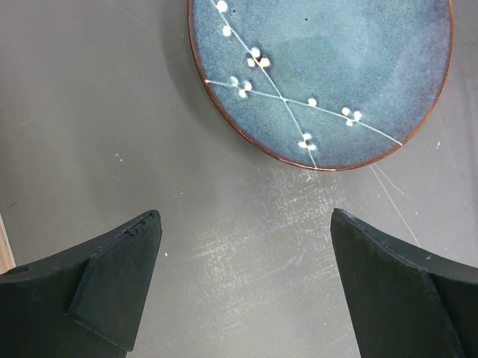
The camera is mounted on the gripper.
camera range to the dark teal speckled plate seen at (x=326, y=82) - 23.5 cm
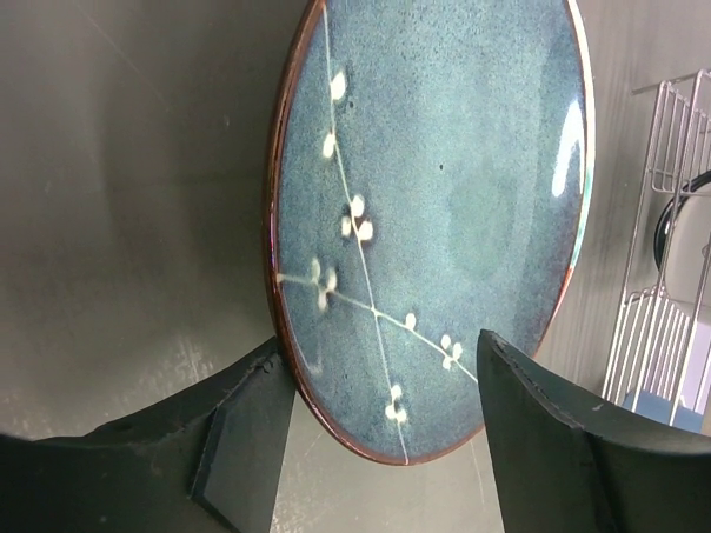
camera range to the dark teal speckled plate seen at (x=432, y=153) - 19.1 cm
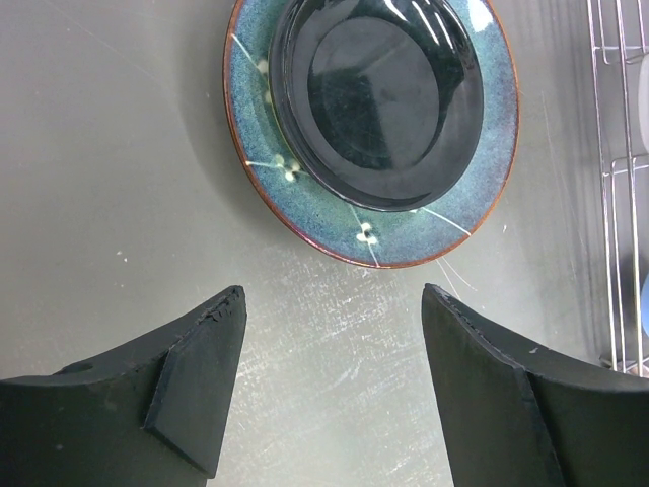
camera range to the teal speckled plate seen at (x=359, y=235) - 25.2 cm
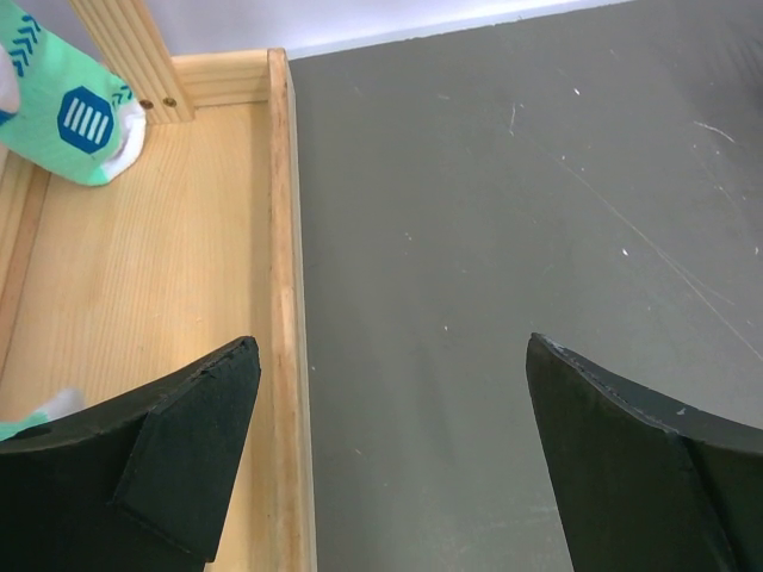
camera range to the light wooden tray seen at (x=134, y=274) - 37.6 cm
